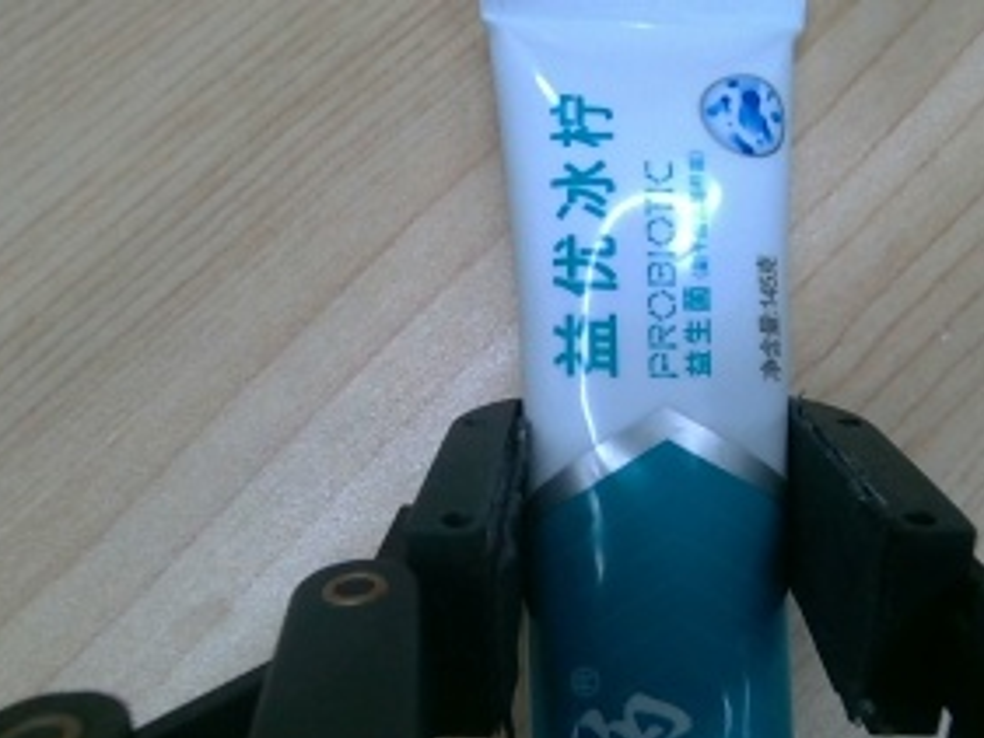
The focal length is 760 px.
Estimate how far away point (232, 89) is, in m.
0.114
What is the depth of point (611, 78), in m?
0.087
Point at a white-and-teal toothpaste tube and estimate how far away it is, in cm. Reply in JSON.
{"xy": [642, 85], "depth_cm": 8.7}
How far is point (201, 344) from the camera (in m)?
0.112
